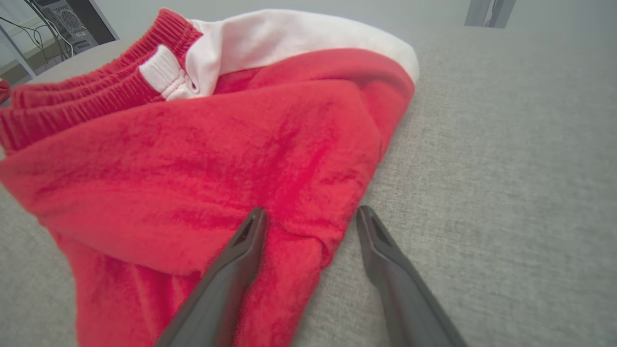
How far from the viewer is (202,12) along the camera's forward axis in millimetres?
588
